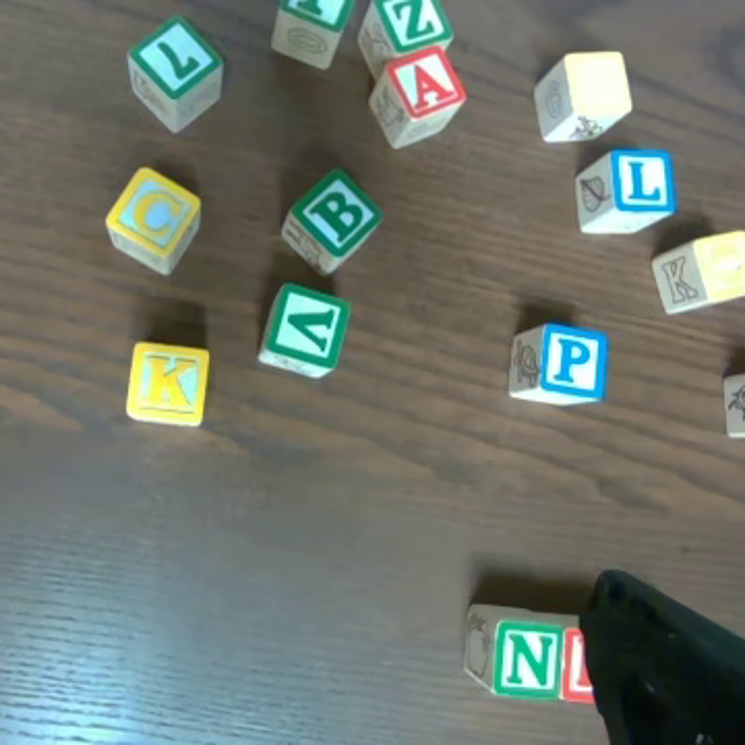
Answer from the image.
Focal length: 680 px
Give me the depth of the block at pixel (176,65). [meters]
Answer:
Approximately 0.286 meters.
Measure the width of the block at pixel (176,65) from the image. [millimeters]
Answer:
About 38 millimeters.
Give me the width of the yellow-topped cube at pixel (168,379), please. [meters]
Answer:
My estimate is 0.029 meters.
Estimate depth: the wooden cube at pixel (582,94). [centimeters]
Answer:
I'd estimate 31.0 centimeters.
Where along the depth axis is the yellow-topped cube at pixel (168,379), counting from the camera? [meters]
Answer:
I'd say 0.269 meters.
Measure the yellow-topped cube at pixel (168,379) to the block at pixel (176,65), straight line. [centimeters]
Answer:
13.5 centimeters
